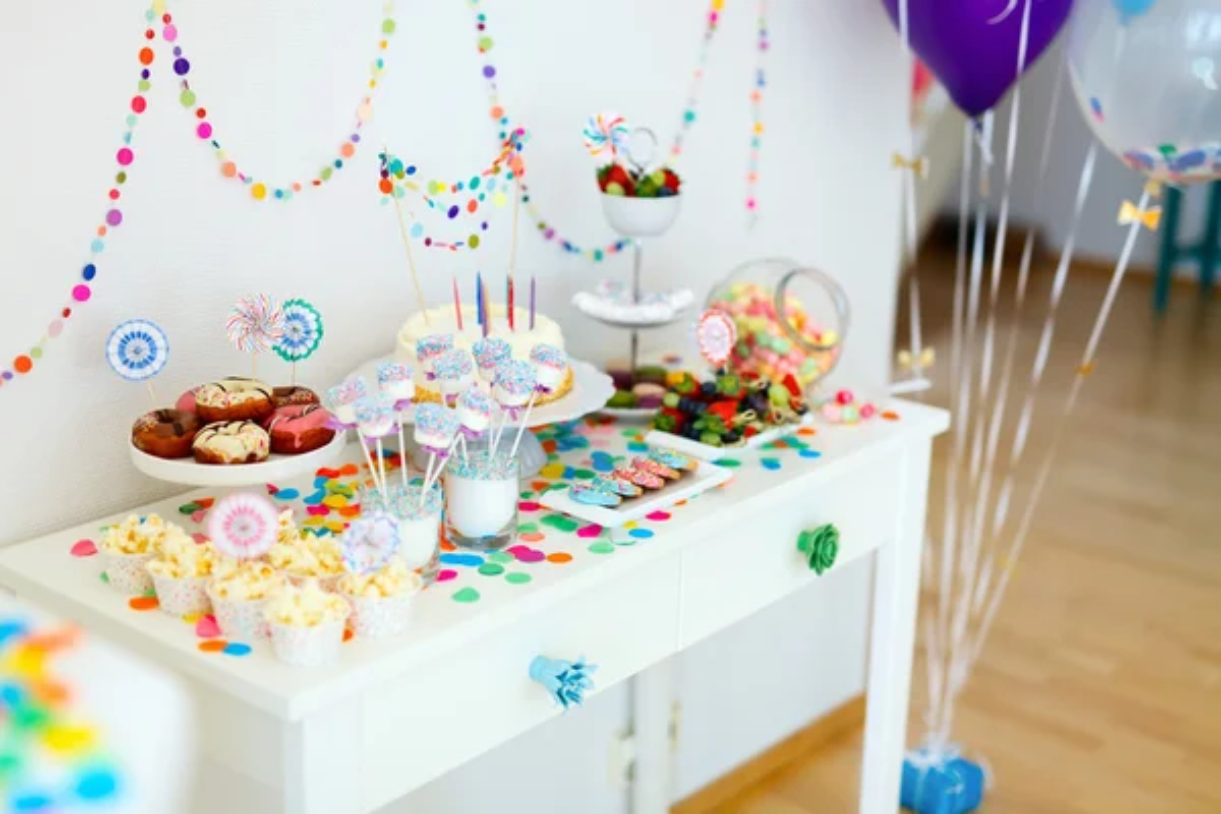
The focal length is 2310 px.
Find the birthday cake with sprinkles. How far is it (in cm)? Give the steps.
Position in the image: (473, 338)
Endpoints: (397, 342), (562, 340)
Size in the image = √((562 - 397)² + (342 - 340)²) = 165 px
Actual size ≈ 19.2 cm
Depth = focal length × actual size / size in the image = 2310 × 19.2 / 165 = 268.8 cm
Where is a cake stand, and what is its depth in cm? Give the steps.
Position in the image: (540, 416)
Endpoints: (349, 377), (601, 408)
Size in the image = √((601 - 349)² + (408 - 377)²) = 254 px
Actual size ≈ 29.8 cm
Depth = focal length × actual size / size in the image = 2310 × 29.8 / 254 = 271.0 cm
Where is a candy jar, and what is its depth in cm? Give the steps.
Position in the image: (784, 320)
Endpoints: (725, 277), (837, 361)
Size in the image = √((837 - 725)² + (361 - 277)²) = 140 px
Actual size ≈ 18.1 cm
Depth = focal length × actual size / size in the image = 2310 × 18.1 / 140 = 298.6 cm
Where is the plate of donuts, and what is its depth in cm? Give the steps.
Position in the image: (237, 436)
Endpoints: (129, 444), (344, 432)
Size in the image = √((344 - 129)² + (444 - 432)²) = 215 px
Actual size ≈ 22.8 cm
Depth = focal length × actual size / size in the image = 2310 × 22.8 / 215 = 245.0 cm
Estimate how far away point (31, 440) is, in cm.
251.1
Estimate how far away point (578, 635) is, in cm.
250.0
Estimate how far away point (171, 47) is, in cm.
252.3
